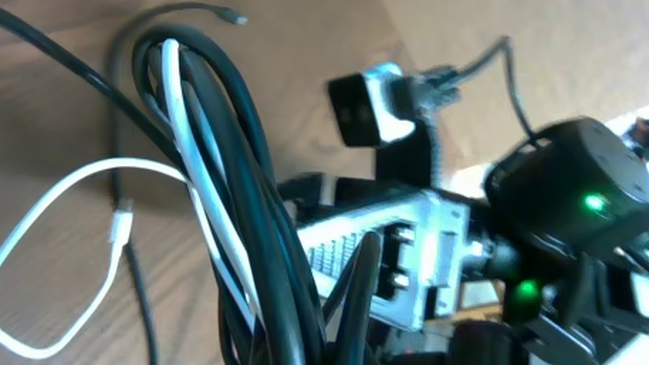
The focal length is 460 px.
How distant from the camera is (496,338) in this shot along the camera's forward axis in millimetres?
378

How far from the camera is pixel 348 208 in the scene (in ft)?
0.64

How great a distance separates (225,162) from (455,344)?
36.8cm

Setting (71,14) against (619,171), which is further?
(71,14)

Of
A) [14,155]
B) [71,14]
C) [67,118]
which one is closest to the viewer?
[14,155]

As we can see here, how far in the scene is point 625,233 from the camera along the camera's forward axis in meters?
0.23

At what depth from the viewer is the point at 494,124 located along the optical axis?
0.88 meters

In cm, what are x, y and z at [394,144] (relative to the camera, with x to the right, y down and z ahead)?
(4.0, -2.2, 26.7)

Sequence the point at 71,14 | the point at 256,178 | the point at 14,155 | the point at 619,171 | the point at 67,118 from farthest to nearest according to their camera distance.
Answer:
the point at 71,14 > the point at 67,118 > the point at 14,155 > the point at 619,171 > the point at 256,178

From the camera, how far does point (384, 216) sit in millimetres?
195

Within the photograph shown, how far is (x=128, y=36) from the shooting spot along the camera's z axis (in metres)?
0.38

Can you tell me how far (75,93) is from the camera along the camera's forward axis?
1.082 ft

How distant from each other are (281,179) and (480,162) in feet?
1.90

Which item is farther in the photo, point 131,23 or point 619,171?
point 131,23

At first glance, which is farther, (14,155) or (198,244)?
(198,244)

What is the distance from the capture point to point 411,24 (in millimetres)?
850

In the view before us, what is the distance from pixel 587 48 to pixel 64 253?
2.673 ft

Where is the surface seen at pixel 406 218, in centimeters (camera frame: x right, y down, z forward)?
(3.5, 1.5, 19.9)

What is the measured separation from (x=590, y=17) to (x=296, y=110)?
1.757 feet

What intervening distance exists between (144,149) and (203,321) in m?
0.14

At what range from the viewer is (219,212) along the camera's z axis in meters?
0.09

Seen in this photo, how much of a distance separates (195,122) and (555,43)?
83.4cm

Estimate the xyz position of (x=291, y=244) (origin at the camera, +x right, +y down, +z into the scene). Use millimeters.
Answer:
(-6, 11, 83)
